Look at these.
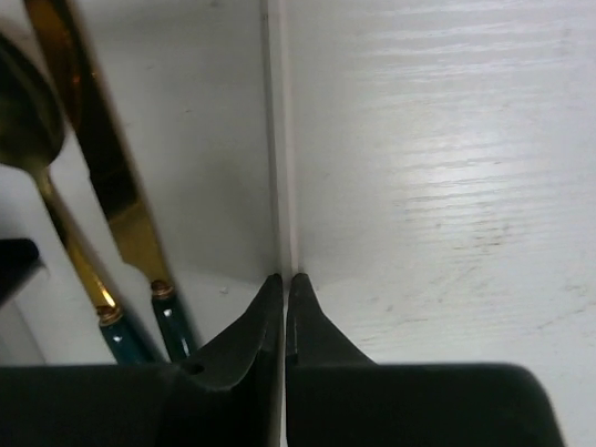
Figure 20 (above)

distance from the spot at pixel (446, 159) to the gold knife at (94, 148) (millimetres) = 102
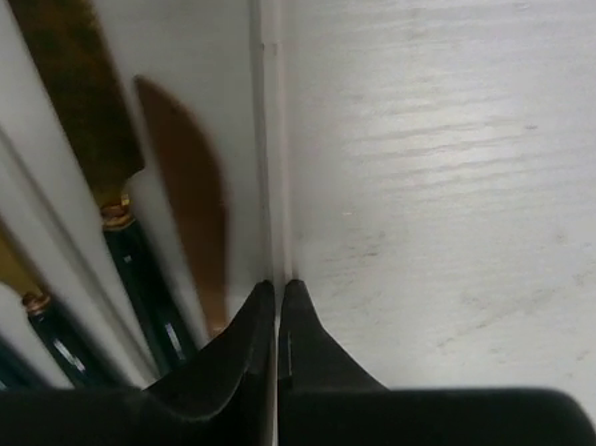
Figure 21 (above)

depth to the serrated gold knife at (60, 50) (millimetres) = 112
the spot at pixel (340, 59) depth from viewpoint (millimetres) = 116
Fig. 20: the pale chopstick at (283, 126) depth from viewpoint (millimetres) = 124
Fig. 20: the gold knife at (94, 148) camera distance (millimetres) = 127
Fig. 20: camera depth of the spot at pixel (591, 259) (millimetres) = 144
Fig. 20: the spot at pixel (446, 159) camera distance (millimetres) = 128
